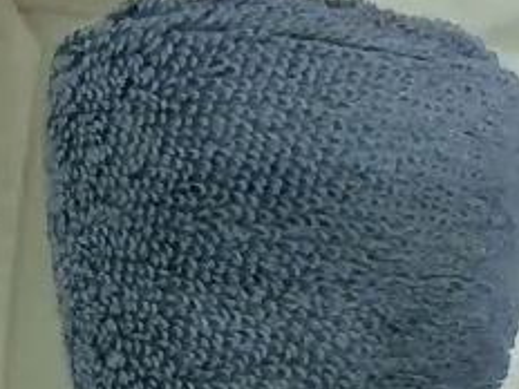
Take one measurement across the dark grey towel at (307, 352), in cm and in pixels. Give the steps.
Physical size ≈ 6.0 cm
Opposite edges: (70, 352), (508, 352)
Size in pixels = 508 - 70 = 438 px
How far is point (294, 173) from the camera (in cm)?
9.7
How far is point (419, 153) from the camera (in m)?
0.101
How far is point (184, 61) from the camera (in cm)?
9.6
